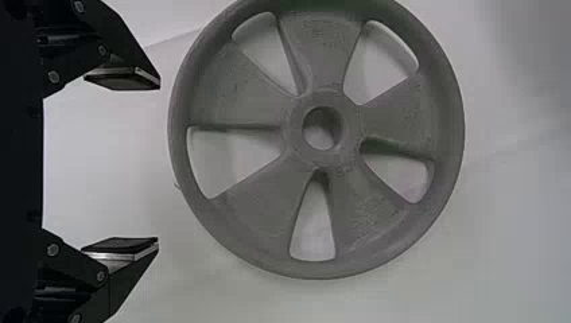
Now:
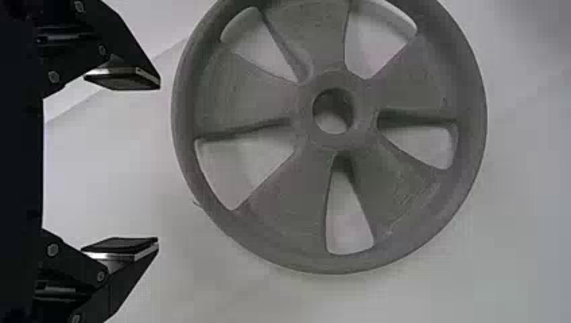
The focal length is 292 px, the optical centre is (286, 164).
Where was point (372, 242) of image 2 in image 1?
[334, 255]
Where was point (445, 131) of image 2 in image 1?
[423, 166]
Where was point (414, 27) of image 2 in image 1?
[416, 64]
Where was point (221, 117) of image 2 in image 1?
[217, 111]
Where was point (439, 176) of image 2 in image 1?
[408, 206]
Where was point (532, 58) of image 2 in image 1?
[517, 116]
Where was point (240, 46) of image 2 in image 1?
[249, 47]
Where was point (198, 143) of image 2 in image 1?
[191, 130]
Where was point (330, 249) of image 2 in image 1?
[293, 253]
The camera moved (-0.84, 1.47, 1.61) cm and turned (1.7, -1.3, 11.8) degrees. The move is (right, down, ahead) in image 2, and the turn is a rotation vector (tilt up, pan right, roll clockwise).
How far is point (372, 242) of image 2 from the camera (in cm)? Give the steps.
In image 1: (334, 255)
Lens distortion: small
Corrected for the turn = (334, 255) rotated by (-1.7, 1.3, -11.8) degrees = (360, 252)
Parallax in x = 360 - 372 = -12 px
Pixels from centre = 360 - 286 = 74 px
Depth = (focal length * move right - pixels from centre * move ahead) / parallax = (292 * (-0.84) - 74 * 1.61) / (-12) = (-245.28 - 119.14) / (-12) = -364.42 / (-12) = 30.4 cm
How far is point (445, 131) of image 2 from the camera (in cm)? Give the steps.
In image 1: (423, 166)
Lens distortion: small
Corrected for the turn = (423, 166) rotated by (-1.7, 1.3, -11.8) degrees = (429, 146)
Parallax in x = 429 - 445 = -16 px
Pixels from centre = 429 - 286 = 143 px
Depth = (focal length * move right - pixels from centre * move ahead) / parallax = (292 * (-0.84) - 143 * 1.61) / (-16) = (-245.28 - 230.23) / (-16) = -475.51 / (-16) = 29.7 cm
